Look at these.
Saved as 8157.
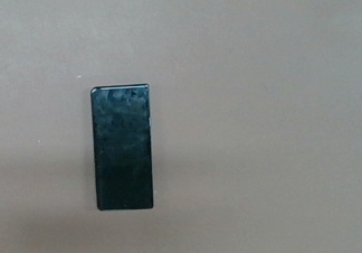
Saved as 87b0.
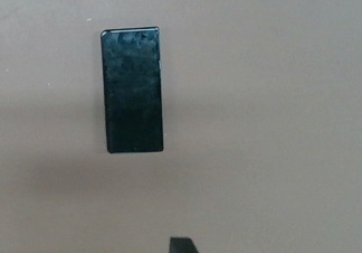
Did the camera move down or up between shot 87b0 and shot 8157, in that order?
up
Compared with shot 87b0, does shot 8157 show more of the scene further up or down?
up
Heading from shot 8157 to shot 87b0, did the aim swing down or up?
down
